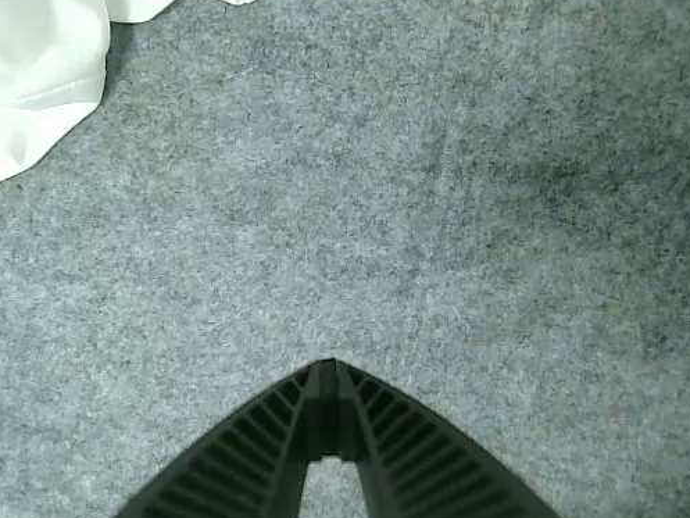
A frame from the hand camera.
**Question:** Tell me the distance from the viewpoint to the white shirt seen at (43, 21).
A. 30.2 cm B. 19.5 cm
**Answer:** B. 19.5 cm

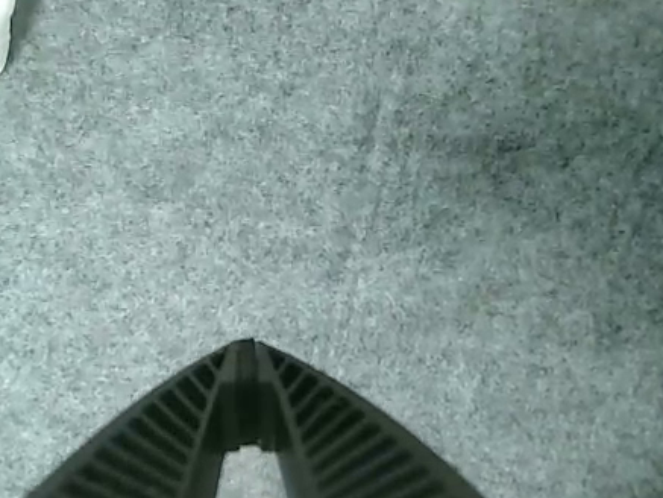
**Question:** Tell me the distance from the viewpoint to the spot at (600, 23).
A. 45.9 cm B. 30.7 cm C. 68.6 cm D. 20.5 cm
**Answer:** D. 20.5 cm

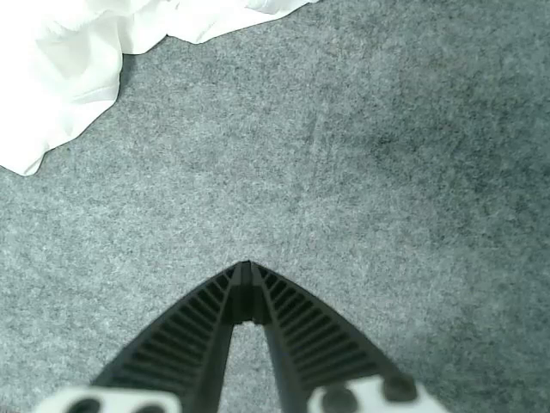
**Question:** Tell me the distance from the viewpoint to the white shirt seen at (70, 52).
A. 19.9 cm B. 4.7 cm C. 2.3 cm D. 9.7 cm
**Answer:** A. 19.9 cm

